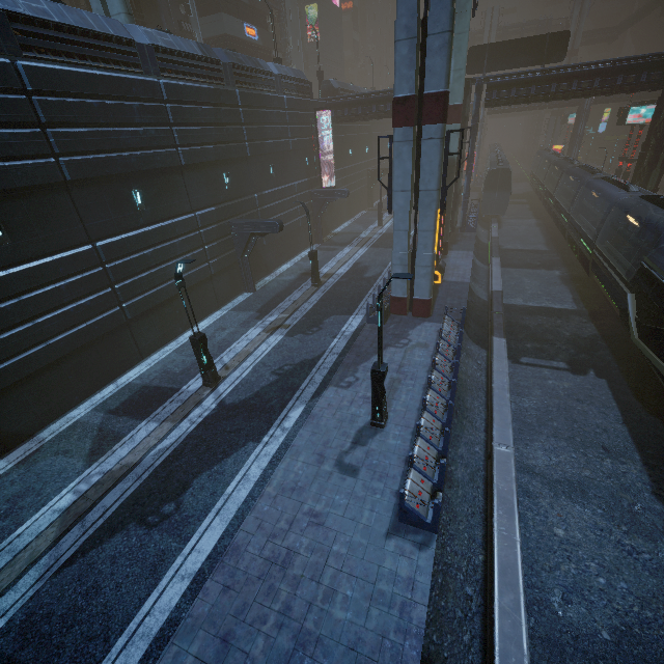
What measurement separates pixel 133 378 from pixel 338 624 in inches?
524

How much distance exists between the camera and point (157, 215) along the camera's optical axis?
54.1 feet

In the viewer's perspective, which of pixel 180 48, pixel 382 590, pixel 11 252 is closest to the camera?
pixel 382 590

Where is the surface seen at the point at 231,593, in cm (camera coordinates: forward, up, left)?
(775, -612, 234)

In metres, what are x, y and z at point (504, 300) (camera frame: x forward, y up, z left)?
(21.78, 2.08, -11.33)

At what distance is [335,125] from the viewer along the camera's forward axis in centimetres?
3388

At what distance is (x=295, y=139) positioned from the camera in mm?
27031

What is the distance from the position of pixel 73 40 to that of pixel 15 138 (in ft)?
16.8

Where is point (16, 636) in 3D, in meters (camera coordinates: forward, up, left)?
(7.37, -6.76, 7.01)

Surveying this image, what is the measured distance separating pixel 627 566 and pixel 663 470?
162 inches

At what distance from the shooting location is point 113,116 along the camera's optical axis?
1380cm

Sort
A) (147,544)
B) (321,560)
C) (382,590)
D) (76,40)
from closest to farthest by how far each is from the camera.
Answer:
(382,590), (321,560), (147,544), (76,40)

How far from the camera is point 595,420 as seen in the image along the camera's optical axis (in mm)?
12680

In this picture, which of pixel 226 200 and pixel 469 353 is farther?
pixel 226 200

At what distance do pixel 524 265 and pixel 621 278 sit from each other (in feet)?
36.2

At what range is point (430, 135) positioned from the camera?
13984mm

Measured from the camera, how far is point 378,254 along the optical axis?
93.6 ft

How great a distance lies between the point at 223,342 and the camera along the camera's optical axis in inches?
697

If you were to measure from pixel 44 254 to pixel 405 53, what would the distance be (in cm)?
1587

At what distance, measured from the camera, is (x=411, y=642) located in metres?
6.77

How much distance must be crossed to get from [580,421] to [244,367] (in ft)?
46.0

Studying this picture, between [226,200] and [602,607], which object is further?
[226,200]
